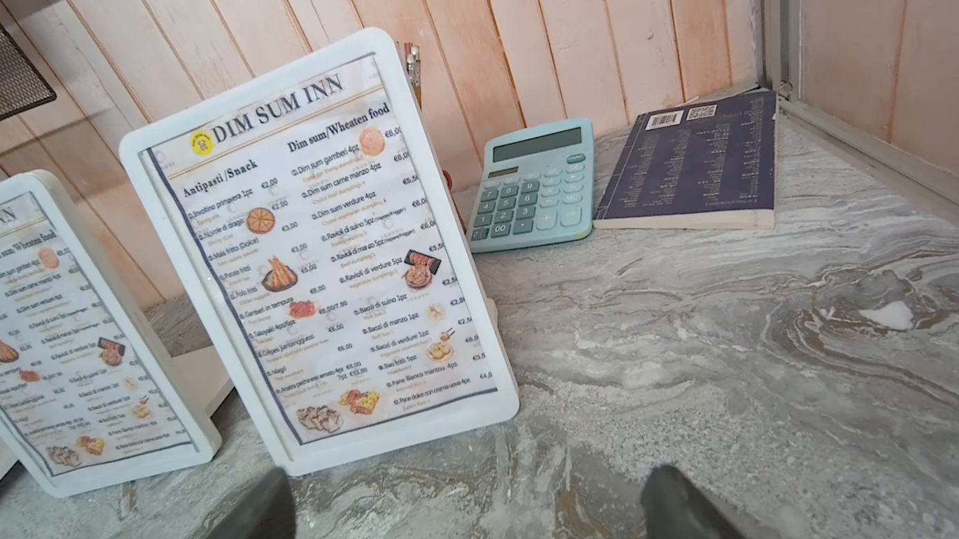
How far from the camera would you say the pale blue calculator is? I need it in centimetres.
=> It's roughly 45.9 cm from the lens.
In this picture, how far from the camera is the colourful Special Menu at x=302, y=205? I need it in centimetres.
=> Close to 27.3 cm.
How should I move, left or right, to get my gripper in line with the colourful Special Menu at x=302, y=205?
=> Easy: left.
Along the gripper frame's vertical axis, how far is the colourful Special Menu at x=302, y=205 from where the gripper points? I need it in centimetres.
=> You'd move 2.2 cm down.
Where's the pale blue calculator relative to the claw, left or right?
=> My answer: right.
